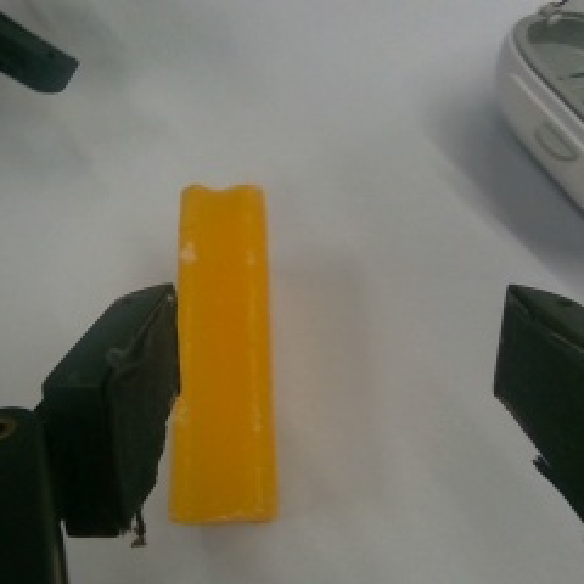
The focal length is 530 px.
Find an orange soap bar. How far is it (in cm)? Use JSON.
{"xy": [225, 458], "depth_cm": 14.3}
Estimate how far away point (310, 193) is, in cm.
25.9
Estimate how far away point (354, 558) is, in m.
0.194
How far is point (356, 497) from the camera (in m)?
0.202
